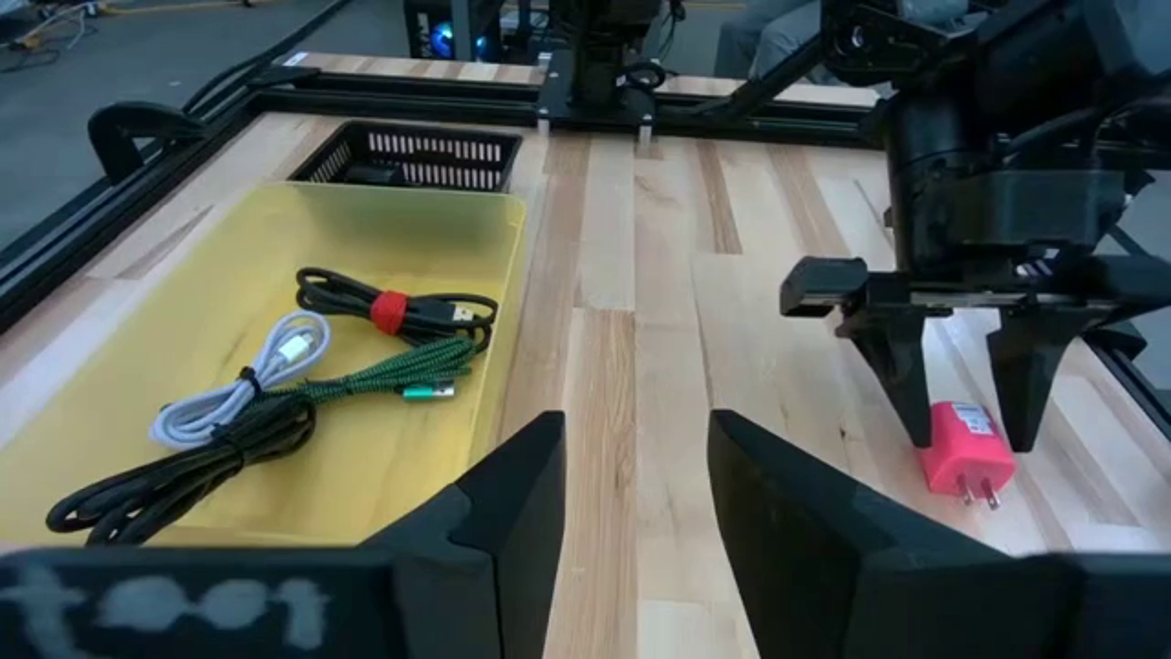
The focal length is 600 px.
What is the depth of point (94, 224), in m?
0.440
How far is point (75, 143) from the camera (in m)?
2.369
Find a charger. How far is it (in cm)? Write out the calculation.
Location: (965, 460)
Opposite edges: (957, 494), (982, 408)
Apparent size = sqrt((982 - 957)^2 + (494 - 408)^2) = 90 px
True size: about 4.8 cm
Depth = focal length * true size / apparent size = 600 * 4.8 / 90 = 32.0 cm
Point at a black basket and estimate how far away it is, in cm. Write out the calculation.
Location: (376, 154)
Opposite edges: (317, 150), (512, 161)
Apparent size = sqrt((512 - 317)^2 + (161 - 150)^2) = 195 px
True size: about 14.9 cm
Depth = focal length * true size / apparent size = 600 * 14.9 / 195 = 45.8 cm
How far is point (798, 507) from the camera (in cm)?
7.0
